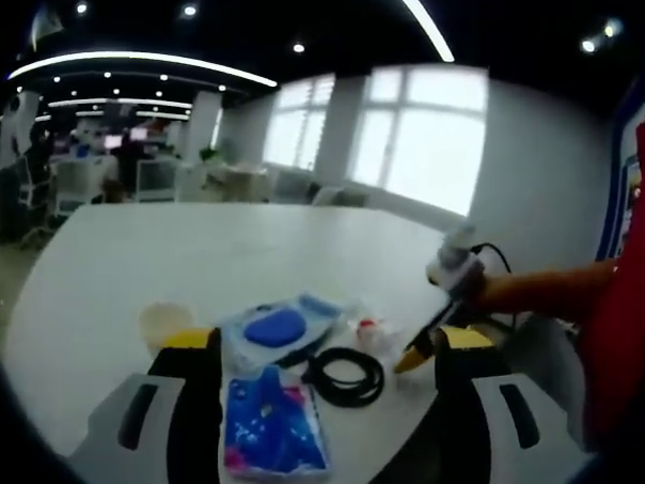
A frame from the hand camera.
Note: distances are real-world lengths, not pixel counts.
Pixel x=393, y=125 and pixel x=506, y=216 sit about 172 cm from each other.
Between pixel x=272, y=136 and pixel x=480, y=206, the more distant from the lens is pixel x=272, y=136.
distance from pixel x=480, y=206 to pixel x=272, y=136 is roughly 391 cm
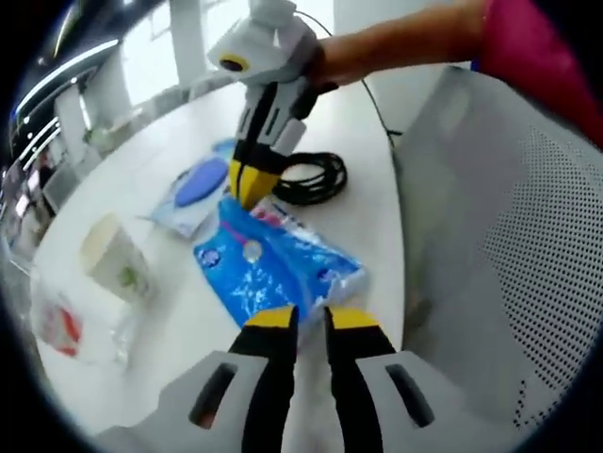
Pixel x=197, y=231 and pixel x=247, y=234 sit about 9 cm from each other.
Between pixel x=285, y=79 and pixel x=408, y=204, the more distant from the lens is pixel x=408, y=204.
distance from pixel x=219, y=281 to pixel x=408, y=204 is roughly 23 cm
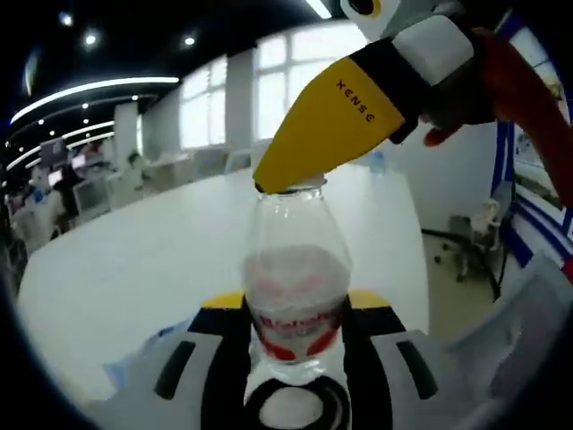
Pixel x=272, y=121 and pixel x=207, y=249 sit about 252 cm from each other.
Between pixel x=273, y=353 and pixel x=207, y=249, the more distant from the lens is pixel x=207, y=249.
distance from pixel x=156, y=163 to pixel x=269, y=350 is roughly 345 cm
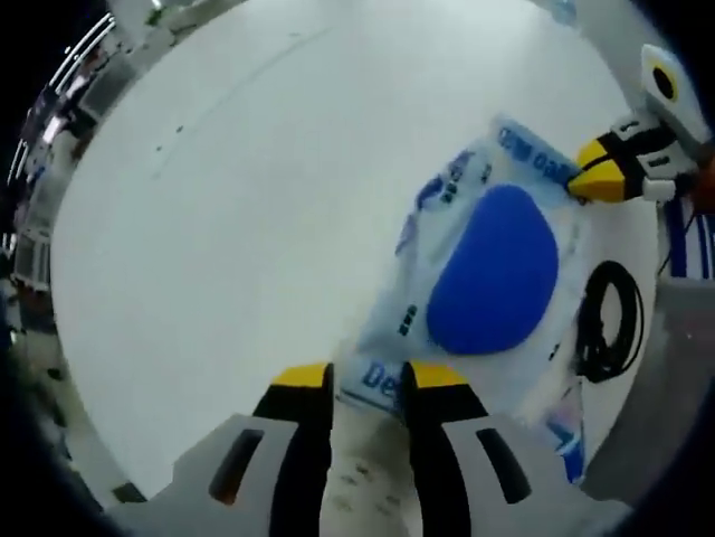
Pixel x=321, y=173 and pixel x=345, y=327 sit about 10 cm from each other.
distance from pixel x=260, y=344 to pixel x=440, y=188 is roughly 15 cm
